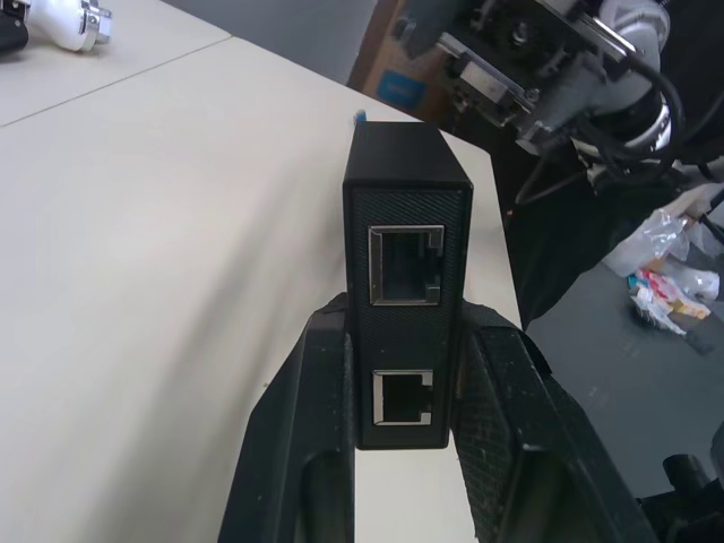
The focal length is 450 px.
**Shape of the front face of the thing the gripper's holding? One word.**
Rectangular

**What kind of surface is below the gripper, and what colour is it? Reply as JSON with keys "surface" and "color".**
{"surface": "tabletop", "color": "white"}

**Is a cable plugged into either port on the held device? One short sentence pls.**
No, both ports are empty.

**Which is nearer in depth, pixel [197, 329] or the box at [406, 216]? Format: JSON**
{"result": "box at [406, 216]"}

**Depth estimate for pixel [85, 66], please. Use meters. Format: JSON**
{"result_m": 0.38}

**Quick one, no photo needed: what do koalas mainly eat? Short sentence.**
Koalas mainly eat eucalyptus leaves.

